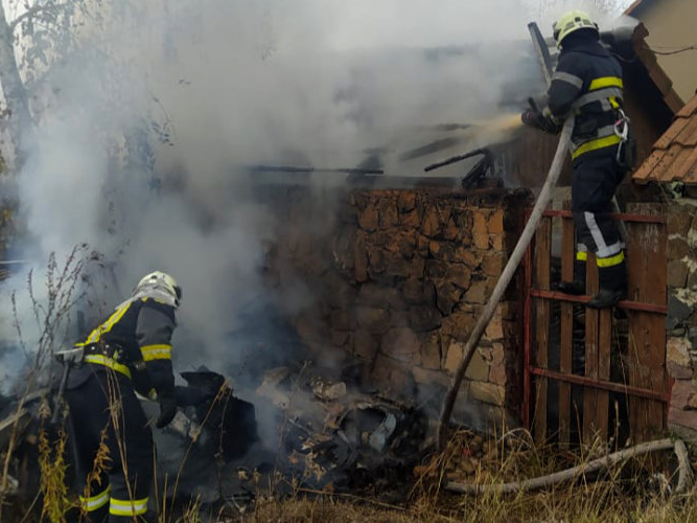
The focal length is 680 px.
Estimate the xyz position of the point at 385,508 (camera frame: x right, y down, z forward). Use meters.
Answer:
(0.25, 1.71, 4.72)

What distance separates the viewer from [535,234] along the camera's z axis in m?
5.42

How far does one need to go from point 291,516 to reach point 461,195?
3066 millimetres

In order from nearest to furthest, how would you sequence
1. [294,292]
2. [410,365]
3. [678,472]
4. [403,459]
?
[678,472]
[403,459]
[410,365]
[294,292]

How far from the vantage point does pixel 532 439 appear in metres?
5.45

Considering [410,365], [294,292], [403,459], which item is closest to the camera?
[403,459]

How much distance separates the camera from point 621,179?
4921 mm

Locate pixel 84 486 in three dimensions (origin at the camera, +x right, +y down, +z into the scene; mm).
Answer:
(-1826, 1560, 4869)

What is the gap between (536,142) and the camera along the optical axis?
22.3 ft

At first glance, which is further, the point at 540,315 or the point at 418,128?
the point at 418,128

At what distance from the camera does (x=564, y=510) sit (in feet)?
13.0

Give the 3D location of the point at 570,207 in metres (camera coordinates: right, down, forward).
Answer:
(1.81, -0.44, 5.48)

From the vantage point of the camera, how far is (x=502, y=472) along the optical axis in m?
4.67

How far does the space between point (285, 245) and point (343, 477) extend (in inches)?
124

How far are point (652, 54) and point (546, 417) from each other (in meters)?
3.38

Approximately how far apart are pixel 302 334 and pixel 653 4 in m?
8.85

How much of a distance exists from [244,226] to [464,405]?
3.50 metres

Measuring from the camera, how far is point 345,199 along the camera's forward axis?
7139mm

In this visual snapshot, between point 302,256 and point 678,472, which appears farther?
point 302,256

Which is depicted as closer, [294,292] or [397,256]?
[397,256]

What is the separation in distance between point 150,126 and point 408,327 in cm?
375

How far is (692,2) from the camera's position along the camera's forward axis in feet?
37.1

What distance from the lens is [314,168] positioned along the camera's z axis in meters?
7.39
